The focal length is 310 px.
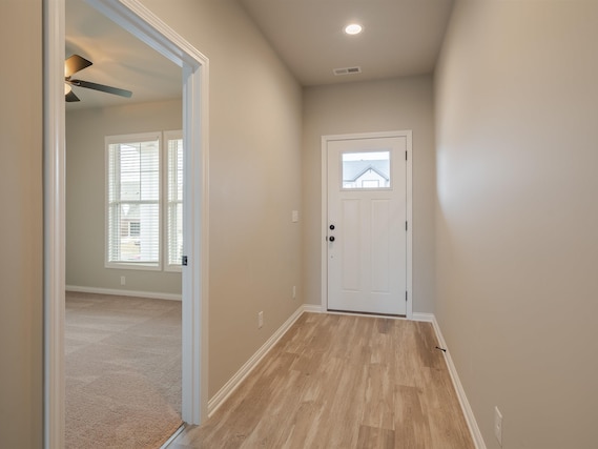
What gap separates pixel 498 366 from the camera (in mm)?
1337

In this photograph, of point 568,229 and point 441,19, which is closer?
point 568,229

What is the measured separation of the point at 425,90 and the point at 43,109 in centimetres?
357

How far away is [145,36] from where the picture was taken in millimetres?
1540

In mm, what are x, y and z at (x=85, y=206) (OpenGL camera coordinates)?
(-3308, 278, -5038)

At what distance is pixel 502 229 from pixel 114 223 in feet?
17.1

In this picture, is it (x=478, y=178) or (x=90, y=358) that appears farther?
(x=90, y=358)

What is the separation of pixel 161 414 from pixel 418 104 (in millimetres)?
3744

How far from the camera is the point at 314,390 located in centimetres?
216

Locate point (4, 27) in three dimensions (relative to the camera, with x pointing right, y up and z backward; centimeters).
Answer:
(-85, 57, -95)

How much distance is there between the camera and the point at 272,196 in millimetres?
3002

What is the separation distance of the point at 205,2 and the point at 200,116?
719 mm

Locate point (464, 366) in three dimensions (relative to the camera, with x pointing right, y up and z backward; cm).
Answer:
(105, -90, -196)

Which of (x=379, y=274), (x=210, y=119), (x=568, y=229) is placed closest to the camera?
(x=568, y=229)

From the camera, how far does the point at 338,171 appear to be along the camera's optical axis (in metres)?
3.83

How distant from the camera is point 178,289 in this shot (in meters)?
4.68

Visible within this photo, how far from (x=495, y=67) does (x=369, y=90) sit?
8.29 feet

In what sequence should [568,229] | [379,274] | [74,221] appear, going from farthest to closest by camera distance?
[74,221]
[379,274]
[568,229]

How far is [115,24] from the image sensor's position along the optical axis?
2780 millimetres

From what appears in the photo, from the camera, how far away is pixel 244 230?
7.97ft

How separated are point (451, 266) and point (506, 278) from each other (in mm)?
1259

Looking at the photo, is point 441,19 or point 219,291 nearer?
point 219,291

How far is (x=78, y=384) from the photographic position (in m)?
2.33
